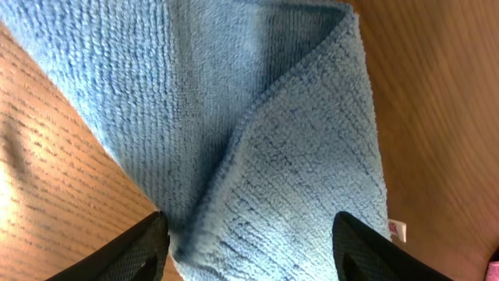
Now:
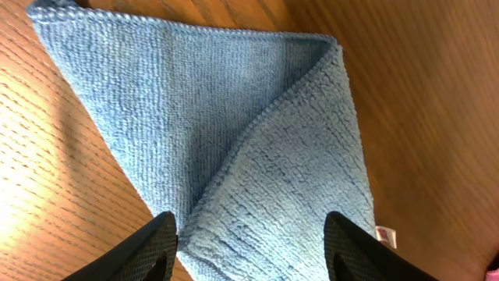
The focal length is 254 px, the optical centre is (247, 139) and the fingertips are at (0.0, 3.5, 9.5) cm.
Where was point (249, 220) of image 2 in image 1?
[251, 216]
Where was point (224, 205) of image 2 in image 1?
[226, 201]
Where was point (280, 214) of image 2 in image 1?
[285, 208]
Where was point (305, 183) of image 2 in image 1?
[313, 174]
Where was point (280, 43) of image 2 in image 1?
[287, 10]
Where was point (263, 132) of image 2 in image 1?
[268, 114]
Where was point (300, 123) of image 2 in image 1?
[310, 104]
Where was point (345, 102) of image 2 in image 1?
[362, 80]
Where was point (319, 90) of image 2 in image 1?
[332, 65]
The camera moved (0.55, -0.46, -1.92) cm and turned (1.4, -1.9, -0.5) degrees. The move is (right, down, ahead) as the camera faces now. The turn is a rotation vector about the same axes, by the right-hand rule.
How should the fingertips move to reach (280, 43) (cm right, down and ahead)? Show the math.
Same point in image 1: (287, 10)
Lens distortion: small
Without the rotation = (287, 10) rotated by (-1.4, 1.9, 0.5) degrees = (296, 17)
Shift in y = 17 - 43 = -26 px
Pixels from centre = 17 - 139 = -122 px
Depth = (focal length · move down - pixels from centre · move ahead) / shift = (254 · (-0.46) - (-122) · (-1.92)) / (-26) = (-116.84 - 234.24) / (-26) = -351.08 / (-26) = 13.5 cm
Right of the camera = (x - centre x) · depth / focal length = (280 - 247) · 13.5 / 254 = 1.8 cm
Down from the camera = (y - centre y) · depth / focal length = (43 - 139) · 13.5 / 254 = -5.1 cm
Offset = (right, down, depth) - fingertips = (1.8, -5.1, 13.5) - (0.0, 3.5, 9.5) = (1.8, -8.6, 4.0) cm
If I closed now, would that point be between the fingertips? no
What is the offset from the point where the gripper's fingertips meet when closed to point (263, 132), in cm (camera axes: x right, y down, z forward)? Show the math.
Same point in image 1: (268, 114)
Lens distortion: small
Without the rotation = (268, 114) rotated by (-1.4, 1.9, 0.5) degrees = (277, 120)
Shift in x = 277 - 263 = 14 px
Pixels from centre = 277 - 247 = 30 px
Depth = (focal length · move right - pixels from centre · move ahead) / shift = (254 · 0.55 - 30 · (-1.92)) / 14 = (139.7 - (-57.6)) / 14 = 197.3 / 14 = 14.1 cm
Right of the camera = (x - centre x) · depth / focal length = (263 - 247) · 14.1 / 254 = 0.9 cm
Down from the camera = (y - centre y) · depth / focal length = (132 - 139) · 14.1 / 254 = -0.4 cm
Offset = (right, down, depth) - fingertips = (0.9, -0.4, 14.1) - (0.0, 3.5, 9.5) = (0.9, -3.9, 4.6) cm
If I closed now, would that point be between the fingertips? no
